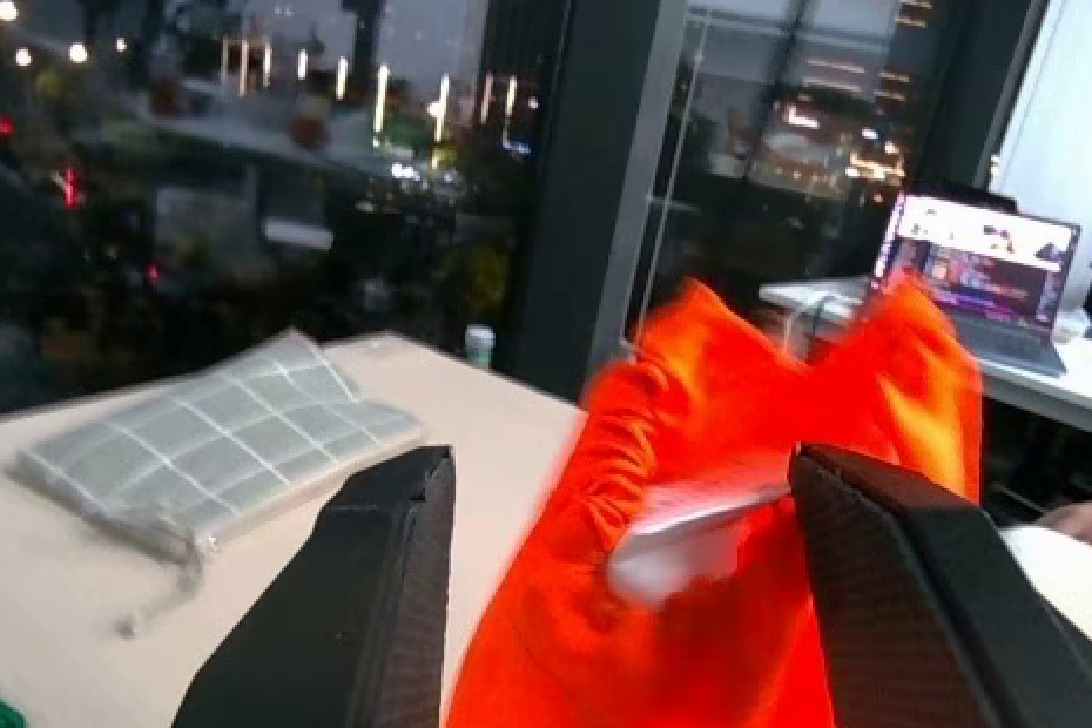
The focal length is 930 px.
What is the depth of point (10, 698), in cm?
36.1
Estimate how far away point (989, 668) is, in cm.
6.4
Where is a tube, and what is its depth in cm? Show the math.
Position in the image: (700, 524)
Endpoints: (648, 492), (736, 555)
Span in pixels = sqrt((736 - 648)^2 + (555 - 492)^2) = 108 px
Real span: about 1.3 cm
Depth = focal length * real span / span in pixels = 930 * 1.3 / 108 = 11.2 cm
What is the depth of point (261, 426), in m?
0.579
